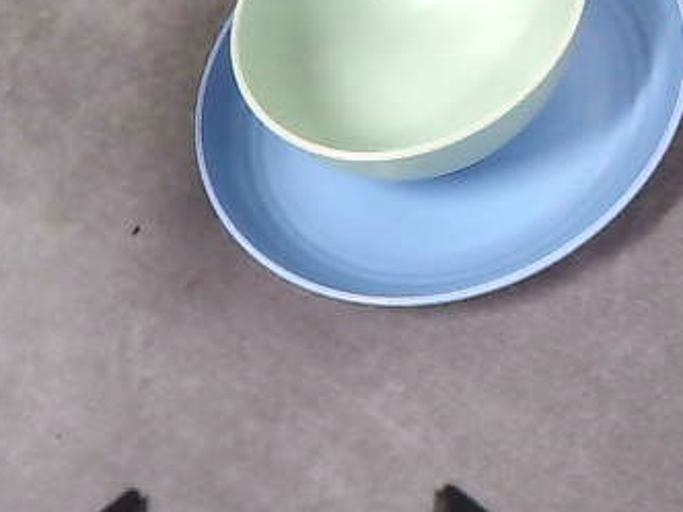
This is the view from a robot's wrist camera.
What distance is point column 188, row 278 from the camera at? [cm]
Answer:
The depth is 40.6 centimetres.
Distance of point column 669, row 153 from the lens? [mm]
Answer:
Looks like 364 millimetres.
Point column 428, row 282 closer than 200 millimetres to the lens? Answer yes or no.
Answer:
No
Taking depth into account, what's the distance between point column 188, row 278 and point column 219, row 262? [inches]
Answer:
0.6 inches
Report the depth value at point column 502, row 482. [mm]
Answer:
It's roughly 329 millimetres from the lens.
